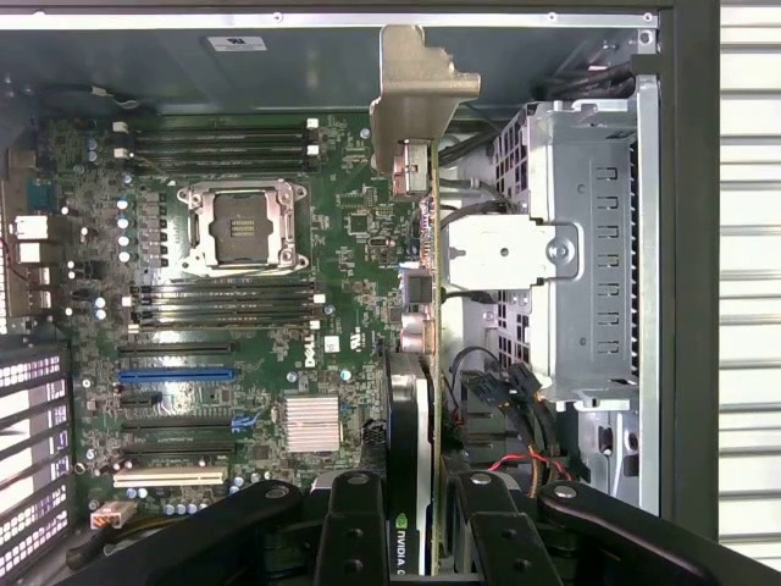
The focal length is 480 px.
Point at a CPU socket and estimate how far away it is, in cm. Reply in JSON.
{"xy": [242, 220], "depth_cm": 38.2}
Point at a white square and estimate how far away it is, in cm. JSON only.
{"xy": [332, 341], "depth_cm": 38.9}
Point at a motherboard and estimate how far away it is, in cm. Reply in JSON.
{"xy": [237, 244], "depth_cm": 38.2}
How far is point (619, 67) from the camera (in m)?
0.27
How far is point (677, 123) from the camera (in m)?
0.24
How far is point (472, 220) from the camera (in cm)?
31.0
